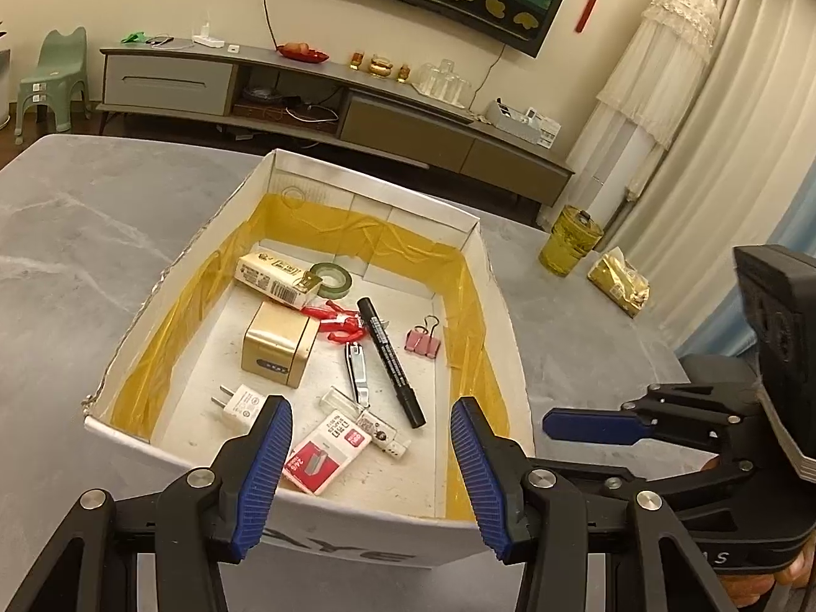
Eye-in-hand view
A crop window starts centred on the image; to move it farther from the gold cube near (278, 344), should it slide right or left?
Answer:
Right.
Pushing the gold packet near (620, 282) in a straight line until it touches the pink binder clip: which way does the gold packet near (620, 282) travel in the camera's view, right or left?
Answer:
Left.
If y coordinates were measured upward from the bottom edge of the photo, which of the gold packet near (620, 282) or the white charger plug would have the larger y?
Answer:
The gold packet.
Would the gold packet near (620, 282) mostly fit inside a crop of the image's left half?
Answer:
No.
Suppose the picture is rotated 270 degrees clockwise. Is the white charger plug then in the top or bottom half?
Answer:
Bottom.
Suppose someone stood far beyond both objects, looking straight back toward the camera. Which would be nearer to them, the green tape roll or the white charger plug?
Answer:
The green tape roll.
